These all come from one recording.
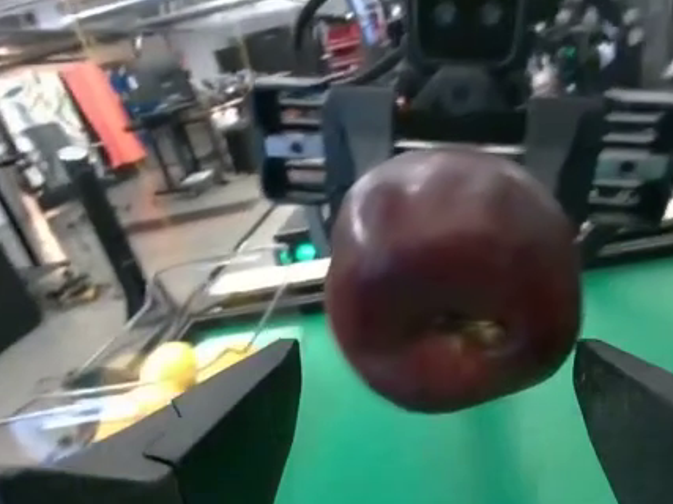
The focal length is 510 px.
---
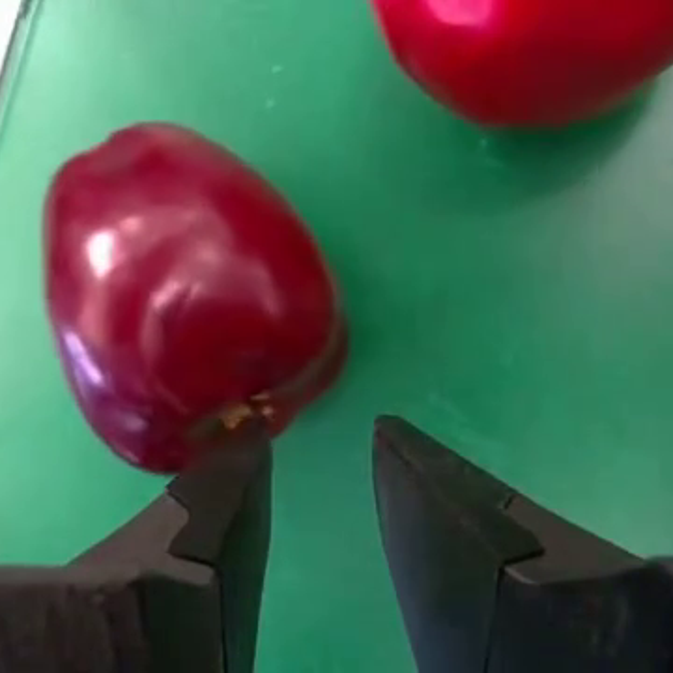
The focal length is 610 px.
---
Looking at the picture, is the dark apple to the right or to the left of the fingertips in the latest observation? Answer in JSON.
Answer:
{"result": "left"}
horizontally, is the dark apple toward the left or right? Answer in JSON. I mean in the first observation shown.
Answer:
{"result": "right"}
